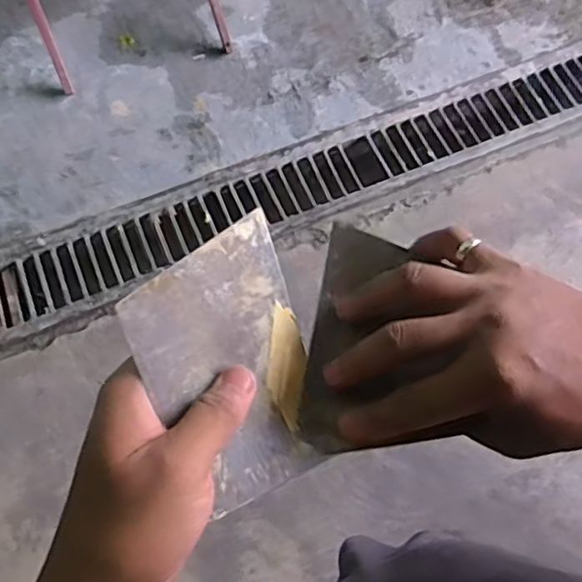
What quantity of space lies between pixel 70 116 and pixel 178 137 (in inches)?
13.86

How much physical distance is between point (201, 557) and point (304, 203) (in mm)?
992

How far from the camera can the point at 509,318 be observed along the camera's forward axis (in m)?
0.30

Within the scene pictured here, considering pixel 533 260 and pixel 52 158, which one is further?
pixel 52 158

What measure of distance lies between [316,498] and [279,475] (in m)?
1.20

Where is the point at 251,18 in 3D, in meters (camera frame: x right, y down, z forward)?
(-0.137, -0.945, 2.146)

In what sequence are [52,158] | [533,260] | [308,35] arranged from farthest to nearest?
[308,35] → [52,158] → [533,260]

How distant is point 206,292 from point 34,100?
76.53 inches

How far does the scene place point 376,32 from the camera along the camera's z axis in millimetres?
2079

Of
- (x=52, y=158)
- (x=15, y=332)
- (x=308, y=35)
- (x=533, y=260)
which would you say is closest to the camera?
(x=533, y=260)

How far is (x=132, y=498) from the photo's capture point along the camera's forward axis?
0.26 metres

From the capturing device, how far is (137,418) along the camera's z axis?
27.6cm

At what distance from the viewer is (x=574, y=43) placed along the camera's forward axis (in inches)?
81.05

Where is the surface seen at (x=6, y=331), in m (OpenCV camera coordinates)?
(-0.785, 0.112, 1.705)

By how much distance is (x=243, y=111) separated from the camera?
195.5 cm

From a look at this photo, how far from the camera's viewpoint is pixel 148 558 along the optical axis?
255 mm

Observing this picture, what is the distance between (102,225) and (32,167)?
303mm

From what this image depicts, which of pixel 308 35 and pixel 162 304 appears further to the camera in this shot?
pixel 308 35

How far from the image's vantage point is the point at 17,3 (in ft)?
7.36

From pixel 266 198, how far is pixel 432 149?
54.6 cm

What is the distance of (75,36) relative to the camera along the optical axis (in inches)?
81.72

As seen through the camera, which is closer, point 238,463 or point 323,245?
point 238,463

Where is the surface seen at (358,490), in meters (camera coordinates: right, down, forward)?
(0.160, 0.475, 1.471)
